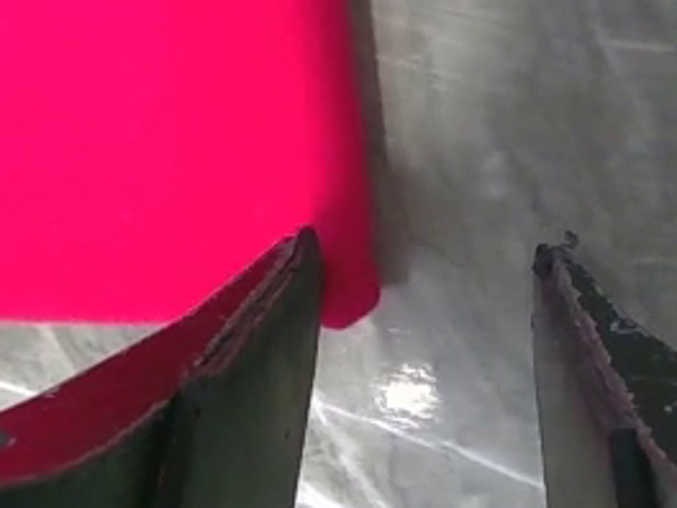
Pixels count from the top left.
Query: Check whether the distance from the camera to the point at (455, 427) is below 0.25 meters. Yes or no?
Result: yes
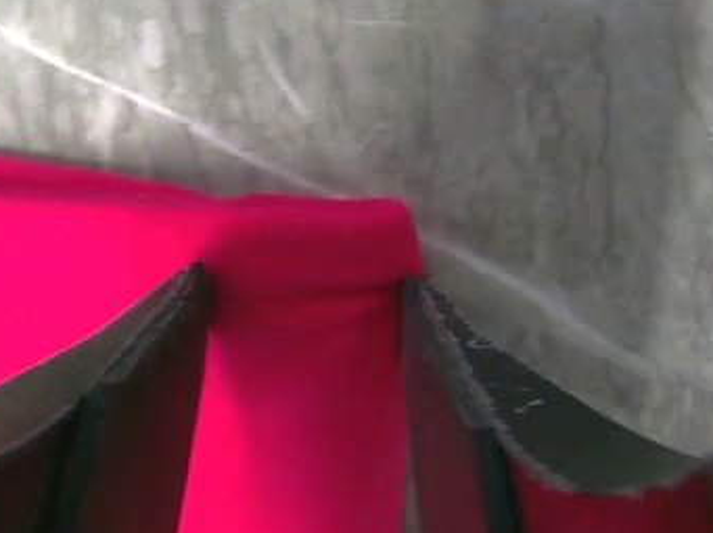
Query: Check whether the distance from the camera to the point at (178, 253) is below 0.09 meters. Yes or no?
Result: no
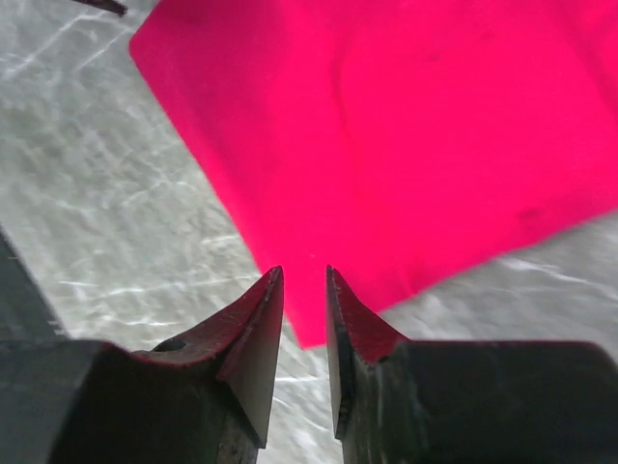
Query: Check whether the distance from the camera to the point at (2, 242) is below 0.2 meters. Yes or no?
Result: no
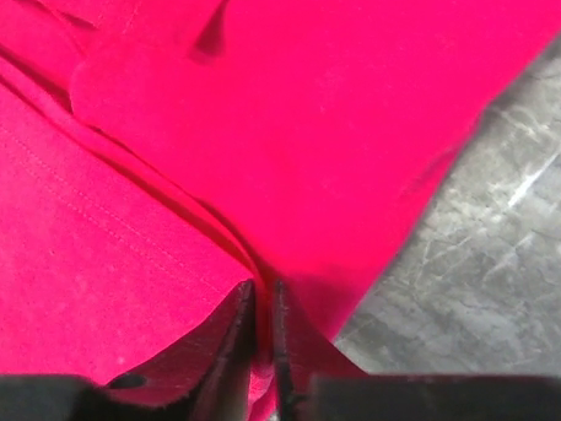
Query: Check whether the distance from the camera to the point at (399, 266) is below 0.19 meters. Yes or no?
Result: yes
